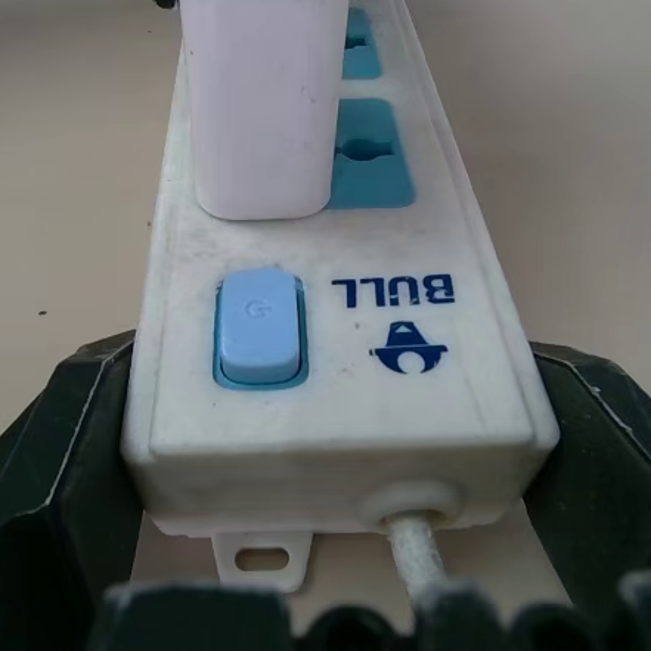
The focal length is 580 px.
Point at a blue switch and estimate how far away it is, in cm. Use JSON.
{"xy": [259, 304], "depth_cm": 8.2}
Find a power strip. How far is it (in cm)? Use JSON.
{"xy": [390, 396], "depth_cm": 7.4}
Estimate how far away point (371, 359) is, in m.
0.078
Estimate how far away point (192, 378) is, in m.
0.077
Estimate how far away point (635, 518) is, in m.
0.062
